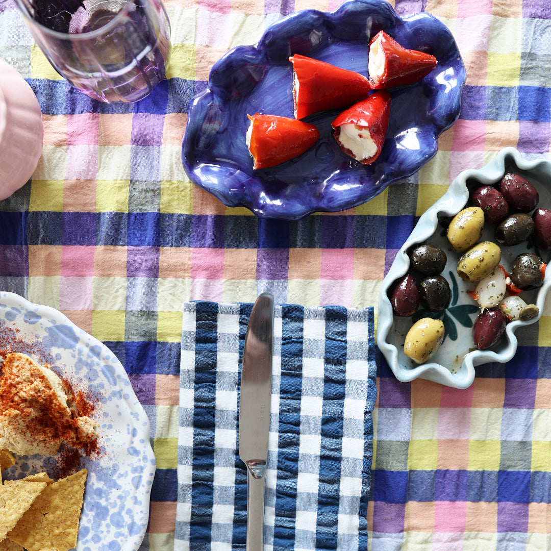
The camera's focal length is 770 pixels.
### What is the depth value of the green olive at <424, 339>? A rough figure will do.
Close to 48 cm.

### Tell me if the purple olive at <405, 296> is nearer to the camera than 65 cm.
yes

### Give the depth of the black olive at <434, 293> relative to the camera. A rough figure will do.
Somewhere near 48 cm.

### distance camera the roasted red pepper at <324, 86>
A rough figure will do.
Roughly 47 cm.

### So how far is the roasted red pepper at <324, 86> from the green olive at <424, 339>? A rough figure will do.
I'd say 17 cm.

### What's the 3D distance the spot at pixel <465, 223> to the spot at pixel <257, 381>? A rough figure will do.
I get 16 cm.

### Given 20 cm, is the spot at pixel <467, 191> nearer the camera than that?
no

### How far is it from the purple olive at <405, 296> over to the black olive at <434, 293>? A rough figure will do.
I'd say 2 cm.

